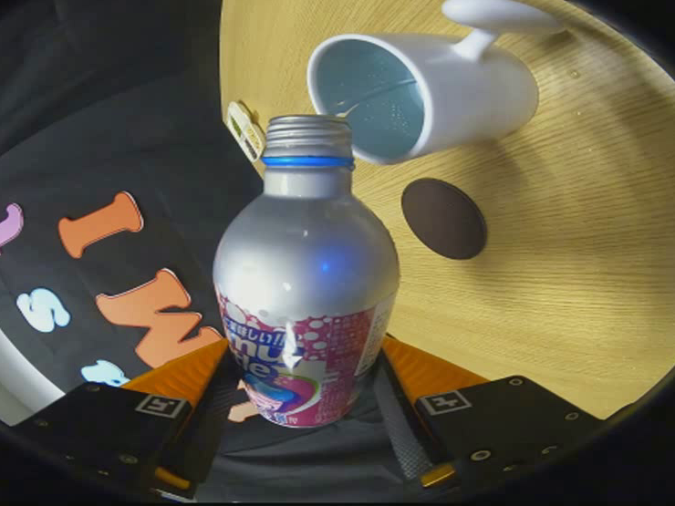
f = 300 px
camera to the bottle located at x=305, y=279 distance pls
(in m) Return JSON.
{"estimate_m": 0.083}
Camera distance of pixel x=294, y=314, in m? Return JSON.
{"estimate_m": 0.085}
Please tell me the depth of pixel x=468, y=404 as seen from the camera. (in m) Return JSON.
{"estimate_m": 0.074}
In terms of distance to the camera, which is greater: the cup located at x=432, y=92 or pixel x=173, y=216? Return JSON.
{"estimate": "pixel x=173, y=216"}
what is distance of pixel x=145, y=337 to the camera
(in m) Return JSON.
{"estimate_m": 0.638}
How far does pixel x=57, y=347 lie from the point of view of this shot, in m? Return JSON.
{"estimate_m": 0.519}
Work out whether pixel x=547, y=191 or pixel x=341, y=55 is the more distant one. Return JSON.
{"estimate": "pixel x=547, y=191"}
